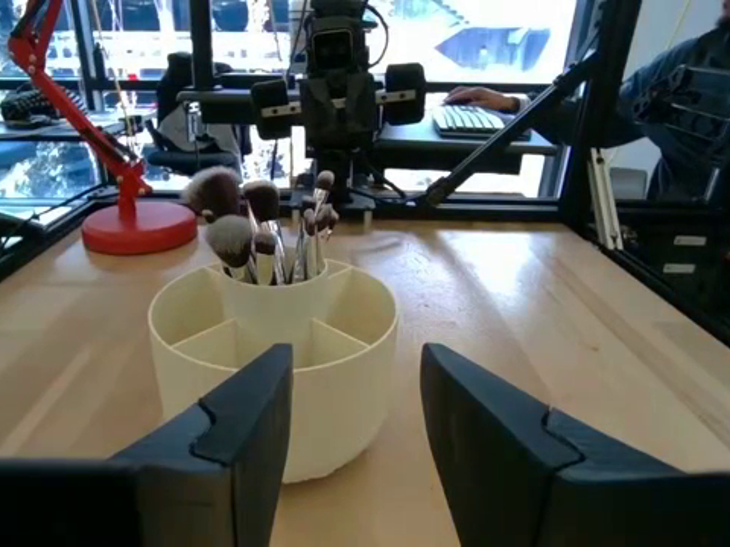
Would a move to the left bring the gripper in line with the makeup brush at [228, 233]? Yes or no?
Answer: yes
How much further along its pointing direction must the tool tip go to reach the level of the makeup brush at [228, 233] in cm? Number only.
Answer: 16.0
